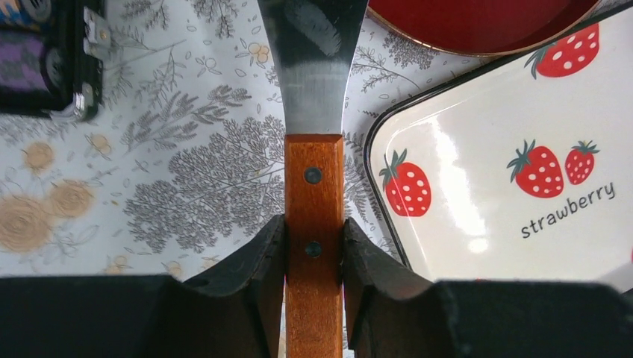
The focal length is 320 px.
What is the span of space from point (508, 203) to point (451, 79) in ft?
0.425

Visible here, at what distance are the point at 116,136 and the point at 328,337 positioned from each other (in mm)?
223

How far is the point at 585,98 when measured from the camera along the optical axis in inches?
11.88

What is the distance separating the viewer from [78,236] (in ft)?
0.833

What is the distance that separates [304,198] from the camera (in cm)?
12.3

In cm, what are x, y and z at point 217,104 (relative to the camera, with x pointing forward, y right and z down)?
(25.8, -8.1, -6.3)

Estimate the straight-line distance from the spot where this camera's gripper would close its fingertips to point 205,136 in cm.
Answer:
15.2

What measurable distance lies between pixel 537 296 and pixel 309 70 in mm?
103

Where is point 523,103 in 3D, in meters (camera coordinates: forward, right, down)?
(0.293, 0.189, -0.073)

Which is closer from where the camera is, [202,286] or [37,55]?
[202,286]

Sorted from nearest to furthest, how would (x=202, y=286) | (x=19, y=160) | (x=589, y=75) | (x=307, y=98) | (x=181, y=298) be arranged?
(x=181, y=298) < (x=202, y=286) < (x=307, y=98) < (x=19, y=160) < (x=589, y=75)

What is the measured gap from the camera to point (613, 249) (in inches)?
12.80

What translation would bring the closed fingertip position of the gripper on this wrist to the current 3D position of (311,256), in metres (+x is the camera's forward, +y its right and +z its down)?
(-0.022, 0.000, 0.011)

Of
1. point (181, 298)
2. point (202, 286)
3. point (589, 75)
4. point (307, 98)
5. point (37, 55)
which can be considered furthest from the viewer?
point (589, 75)

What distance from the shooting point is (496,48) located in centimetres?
27.5

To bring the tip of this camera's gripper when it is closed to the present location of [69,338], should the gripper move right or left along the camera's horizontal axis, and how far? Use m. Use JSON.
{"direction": "left", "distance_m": 0.021}

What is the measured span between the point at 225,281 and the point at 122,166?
22.7cm

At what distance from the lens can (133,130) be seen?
0.251 meters

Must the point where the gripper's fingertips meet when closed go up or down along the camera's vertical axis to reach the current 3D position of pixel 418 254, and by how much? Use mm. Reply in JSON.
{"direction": "down", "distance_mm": 48}

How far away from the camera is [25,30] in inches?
7.85

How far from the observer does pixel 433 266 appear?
0.297 meters

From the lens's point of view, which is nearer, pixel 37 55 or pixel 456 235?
pixel 37 55

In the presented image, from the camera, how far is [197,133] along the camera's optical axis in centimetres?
25.8

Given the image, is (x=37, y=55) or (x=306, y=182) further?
(x=37, y=55)

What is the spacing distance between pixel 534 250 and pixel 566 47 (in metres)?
0.193

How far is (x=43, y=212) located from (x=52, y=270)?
0.156ft

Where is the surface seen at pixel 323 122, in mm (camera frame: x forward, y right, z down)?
(125, 2, -23)
